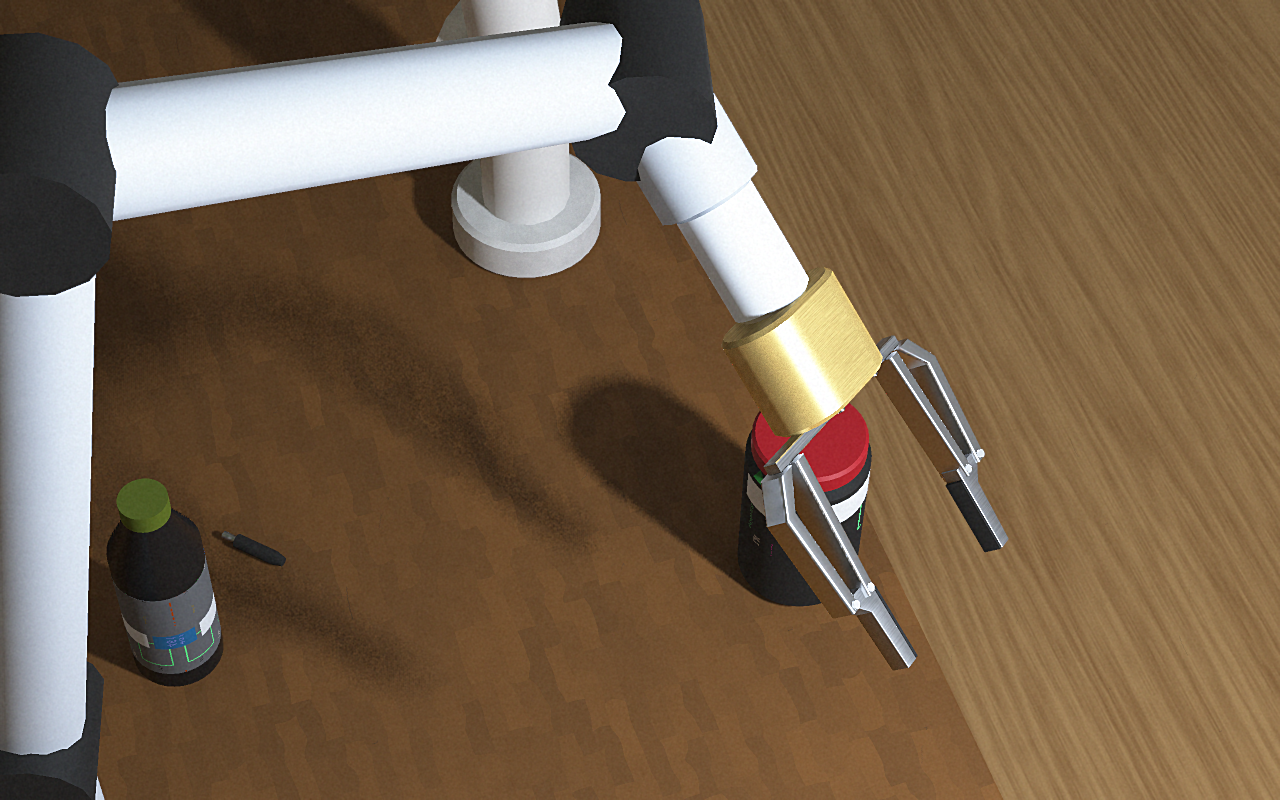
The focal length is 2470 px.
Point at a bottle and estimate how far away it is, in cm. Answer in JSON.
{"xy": [163, 587], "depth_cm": 146.7}
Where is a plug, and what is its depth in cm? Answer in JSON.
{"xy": [254, 548], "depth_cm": 160.6}
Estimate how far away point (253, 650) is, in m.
1.568
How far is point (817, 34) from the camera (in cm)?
286.4
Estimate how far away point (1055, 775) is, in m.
2.251
